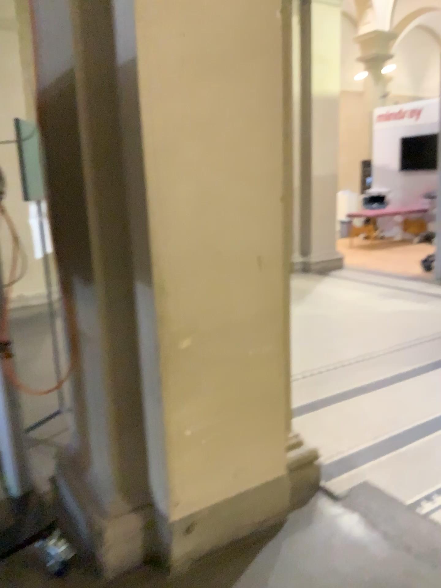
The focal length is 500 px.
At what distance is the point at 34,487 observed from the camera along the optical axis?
2104 mm

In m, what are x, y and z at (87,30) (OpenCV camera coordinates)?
(-0.44, -0.86, 1.66)

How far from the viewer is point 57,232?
2137mm

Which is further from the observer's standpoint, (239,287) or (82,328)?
(82,328)

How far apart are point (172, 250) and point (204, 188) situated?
0.25 metres

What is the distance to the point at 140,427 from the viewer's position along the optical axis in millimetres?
1989

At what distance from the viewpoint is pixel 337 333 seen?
185 inches

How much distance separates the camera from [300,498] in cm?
227

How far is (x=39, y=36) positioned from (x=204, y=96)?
74cm

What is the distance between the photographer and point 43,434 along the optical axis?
241 cm

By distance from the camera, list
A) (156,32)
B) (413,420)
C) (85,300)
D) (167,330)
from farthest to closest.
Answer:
(413,420) → (85,300) → (167,330) → (156,32)

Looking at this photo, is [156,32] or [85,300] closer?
[156,32]

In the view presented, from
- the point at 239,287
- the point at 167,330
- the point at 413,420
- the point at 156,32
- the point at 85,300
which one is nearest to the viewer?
the point at 156,32

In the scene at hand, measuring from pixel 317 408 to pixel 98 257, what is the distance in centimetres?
194

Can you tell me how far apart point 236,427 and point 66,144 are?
1.30m

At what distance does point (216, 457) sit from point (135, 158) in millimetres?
1171

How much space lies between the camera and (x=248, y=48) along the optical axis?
1.73m

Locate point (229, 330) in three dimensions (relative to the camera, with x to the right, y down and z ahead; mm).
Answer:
(39, 166, 1904)

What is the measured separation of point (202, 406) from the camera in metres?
1.89

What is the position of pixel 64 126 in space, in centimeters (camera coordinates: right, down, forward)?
(-59, -62, 190)

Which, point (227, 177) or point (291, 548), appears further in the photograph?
point (291, 548)

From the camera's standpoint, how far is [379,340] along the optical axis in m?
4.48

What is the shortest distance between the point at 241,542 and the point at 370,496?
655 mm
